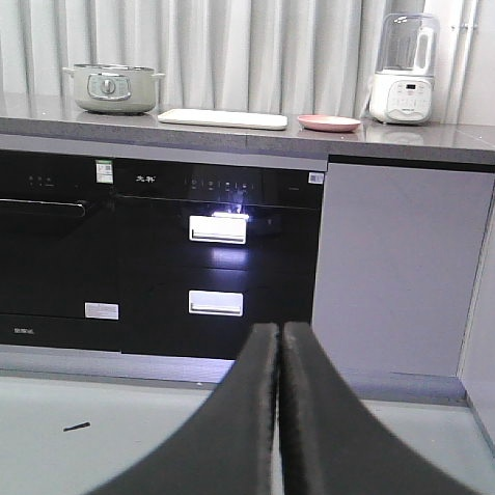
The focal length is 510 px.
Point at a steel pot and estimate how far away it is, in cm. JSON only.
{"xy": [114, 88], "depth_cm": 151.3}
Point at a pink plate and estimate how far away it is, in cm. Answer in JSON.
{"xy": [313, 121], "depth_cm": 151.8}
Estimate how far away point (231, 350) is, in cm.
162.1
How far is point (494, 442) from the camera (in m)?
1.395
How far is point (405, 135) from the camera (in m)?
1.567
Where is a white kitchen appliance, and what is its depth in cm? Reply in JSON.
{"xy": [401, 99], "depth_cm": 176.3}
